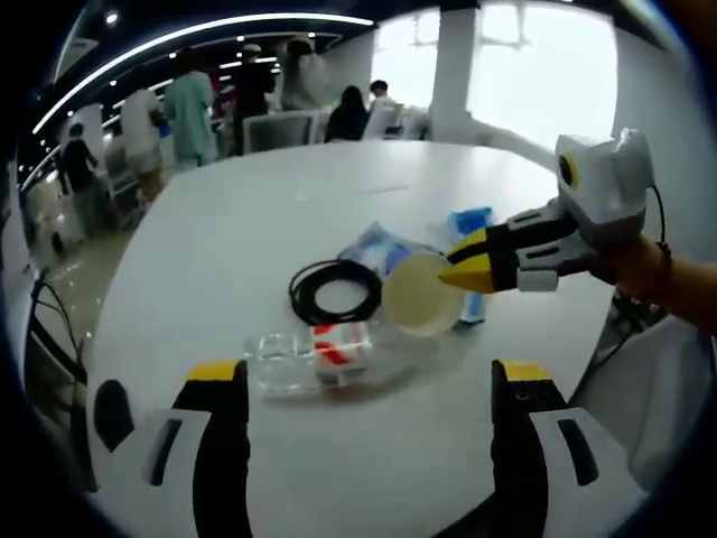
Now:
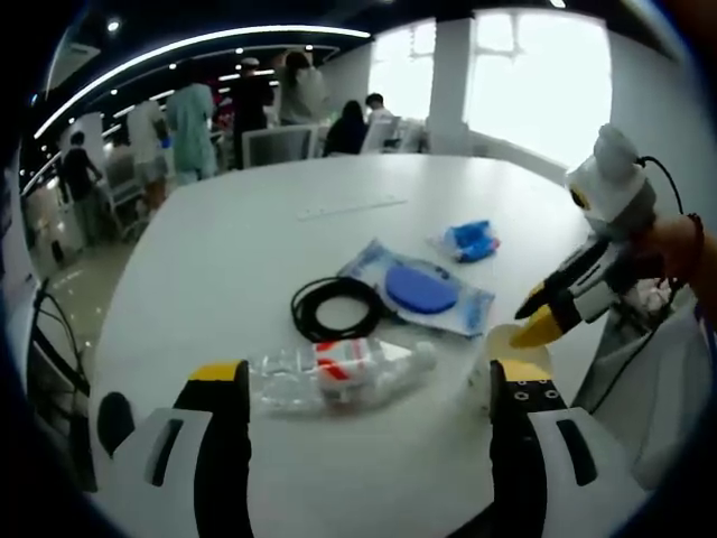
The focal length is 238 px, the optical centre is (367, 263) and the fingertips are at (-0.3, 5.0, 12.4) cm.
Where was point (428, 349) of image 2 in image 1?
[428, 334]
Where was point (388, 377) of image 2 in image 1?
[387, 362]
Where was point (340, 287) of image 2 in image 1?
[339, 270]
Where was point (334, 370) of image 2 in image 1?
[332, 354]
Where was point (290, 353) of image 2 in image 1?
[287, 337]
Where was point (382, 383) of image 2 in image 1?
[381, 368]
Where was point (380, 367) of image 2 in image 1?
[379, 351]
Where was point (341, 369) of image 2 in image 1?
[339, 353]
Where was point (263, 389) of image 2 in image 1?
[260, 374]
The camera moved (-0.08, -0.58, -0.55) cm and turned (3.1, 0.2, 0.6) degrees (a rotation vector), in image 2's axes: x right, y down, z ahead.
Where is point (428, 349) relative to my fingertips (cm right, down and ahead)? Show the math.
Same point in image 1: (428, 334)
Lens distortion: small
Corrected for the turn = (428, 334) rotated by (-3.1, -0.2, -0.6) degrees = (429, 348)
Parallax in x = 429 - 428 = 1 px, too small to triangulate
Depth by eye: about 21.5 cm
Right of the camera: about 5.9 cm
Down from the camera: about 8.4 cm
From the fingertips = (right, down, depth) - fingertips = (5.9, 8.4, 21.5) - (-0.3, 5.0, 12.4) = (6.2, 3.4, 9.1) cm
Between the fingers? no
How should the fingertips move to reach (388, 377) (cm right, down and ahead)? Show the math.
Same point in image 1: (387, 362)
Lens distortion: small
Corrected for the turn = (387, 362) rotated by (-3.1, -0.2, -0.6) degrees = (388, 377)
Parallax in x = 388 - 388 = 0 px, too small to triangulate
Depth by eye: about 19.3 cm
Right of the camera: about 1.8 cm
Down from the camera: about 10.1 cm
From the fingertips = (right, down, depth) - fingertips = (1.8, 10.1, 19.3) - (-0.3, 5.0, 12.4) = (2.1, 5.1, 6.9) cm
Between the fingers? no
